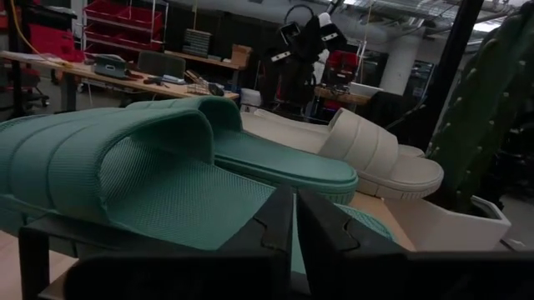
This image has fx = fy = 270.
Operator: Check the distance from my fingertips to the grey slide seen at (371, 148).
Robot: Distance is 20.3 cm.
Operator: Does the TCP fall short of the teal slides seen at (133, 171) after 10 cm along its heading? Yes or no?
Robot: No.
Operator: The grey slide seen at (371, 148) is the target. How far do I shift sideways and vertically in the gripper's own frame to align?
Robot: You'd move 9.8 cm to the right and 3.8 cm down.
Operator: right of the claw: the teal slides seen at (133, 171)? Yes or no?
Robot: No.
